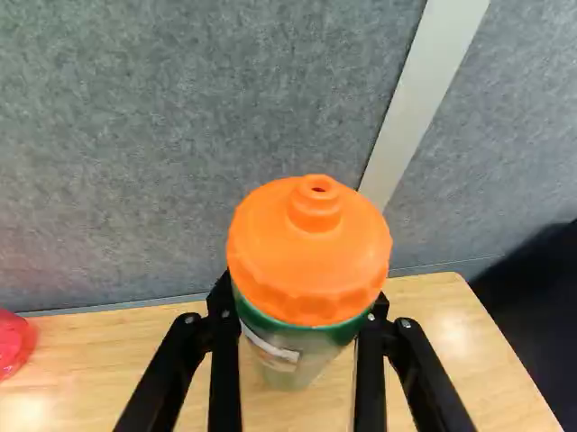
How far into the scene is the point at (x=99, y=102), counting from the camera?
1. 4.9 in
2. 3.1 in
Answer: 1
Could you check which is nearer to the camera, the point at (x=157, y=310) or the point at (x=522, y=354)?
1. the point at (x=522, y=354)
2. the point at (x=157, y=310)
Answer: 2
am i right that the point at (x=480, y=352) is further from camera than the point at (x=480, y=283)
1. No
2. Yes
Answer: 1
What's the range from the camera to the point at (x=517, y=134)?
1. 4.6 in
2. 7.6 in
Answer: 2
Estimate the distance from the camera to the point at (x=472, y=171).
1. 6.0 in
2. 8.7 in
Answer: 2
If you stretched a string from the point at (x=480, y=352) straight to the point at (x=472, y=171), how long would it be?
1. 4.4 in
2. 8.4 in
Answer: 2
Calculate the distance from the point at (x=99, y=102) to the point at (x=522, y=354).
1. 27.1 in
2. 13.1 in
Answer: 1
